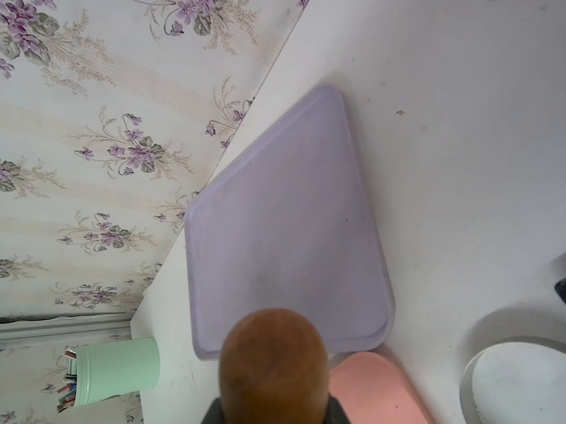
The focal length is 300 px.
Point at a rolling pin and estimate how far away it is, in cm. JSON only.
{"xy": [277, 368], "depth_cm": 7.0}
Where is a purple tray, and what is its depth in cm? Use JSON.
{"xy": [282, 246], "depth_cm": 38.0}
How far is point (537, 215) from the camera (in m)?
0.198
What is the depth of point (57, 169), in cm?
48.1
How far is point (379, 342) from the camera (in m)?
0.272
